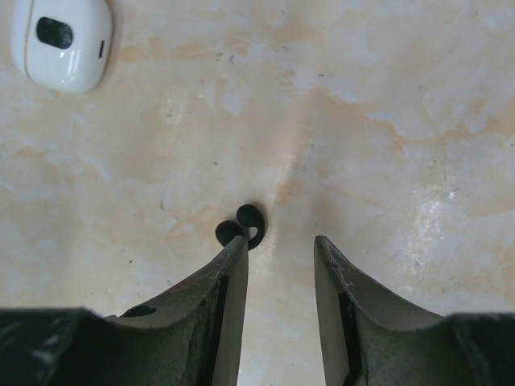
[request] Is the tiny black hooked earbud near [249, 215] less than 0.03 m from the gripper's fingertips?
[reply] Nope.
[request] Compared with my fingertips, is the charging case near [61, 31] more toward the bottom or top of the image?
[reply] Top.
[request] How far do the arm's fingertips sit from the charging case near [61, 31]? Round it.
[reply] About 0.14 m.
